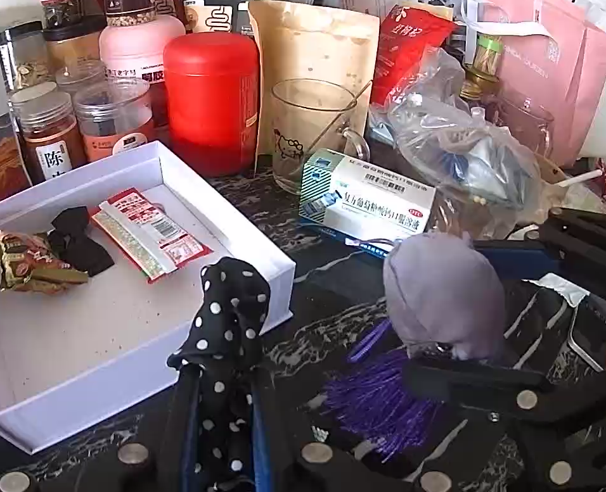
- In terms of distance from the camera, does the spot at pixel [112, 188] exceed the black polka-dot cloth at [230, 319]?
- yes
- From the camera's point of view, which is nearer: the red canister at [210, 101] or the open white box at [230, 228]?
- the open white box
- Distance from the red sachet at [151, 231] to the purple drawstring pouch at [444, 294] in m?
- 0.268 meters
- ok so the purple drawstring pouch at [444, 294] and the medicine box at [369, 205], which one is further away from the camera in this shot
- the medicine box
